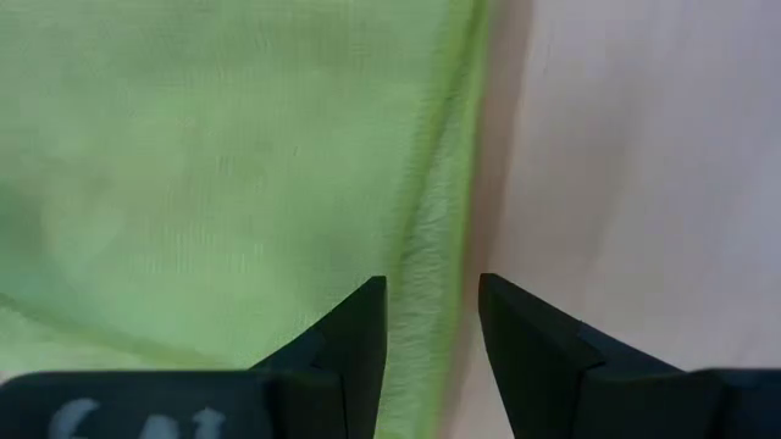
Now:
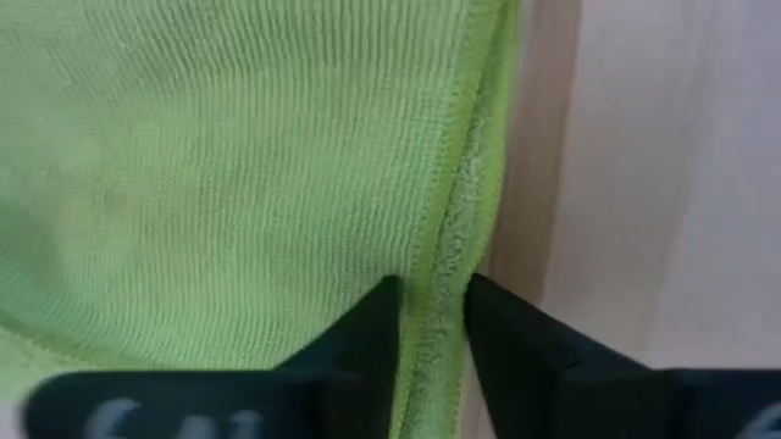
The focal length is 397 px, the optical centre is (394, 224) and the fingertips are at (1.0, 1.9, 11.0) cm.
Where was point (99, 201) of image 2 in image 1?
[89, 185]
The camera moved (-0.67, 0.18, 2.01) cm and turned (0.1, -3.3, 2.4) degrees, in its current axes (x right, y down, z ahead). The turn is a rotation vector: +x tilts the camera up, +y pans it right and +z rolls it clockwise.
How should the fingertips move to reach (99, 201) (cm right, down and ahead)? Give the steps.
Match in image 1: (89, 185)
Lens distortion: small
Without the rotation = (89, 185) rotated by (-0.1, 3.3, -2.4) degrees = (123, 199)
Parallax in x = 123 − 99 = 24 px
Pixels from centre = 123 − 394 = -271 px
Depth = (focal length × move right − pixels from centre × move ahead) / parallax = (397 × (-0.67) − (-271) × 2.01) / 24 = (-265.99 − (-544.71)) / 24 = 278.72 / 24 = 11.6 cm
Right of the camera = (x − centre x) × depth / focal length = (99 − 394) × 11.6 / 397 = -8.6 cm
Down from the camera = (y − centre y) × depth / focal length = (201 − 224) × 11.6 / 397 = -0.7 cm
Offset = (right, down, depth) − fingertips = (-8.6, -0.7, 11.6) − (1.0, 1.9, 11.0) = (-9.6, -2.6, 0.6) cm
Is that point where the fingertips would close? no
